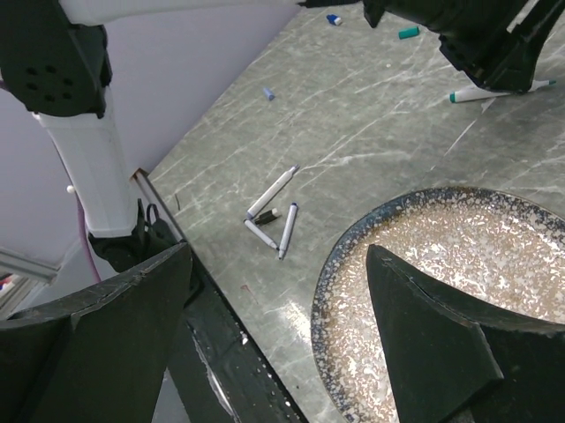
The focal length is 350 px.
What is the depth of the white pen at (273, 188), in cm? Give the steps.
True size ≈ 11.4 cm
Edge pixels: (247, 217), (297, 164)
Apparent size = √((297 - 247)² + (217 - 164)²) = 73 px
Distance from the camera = focal length × true size / apparent size = 350 × 11.4 / 73 = 54.7 cm
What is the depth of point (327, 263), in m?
0.413
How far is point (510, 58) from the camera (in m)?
0.336
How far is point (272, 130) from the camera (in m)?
0.614
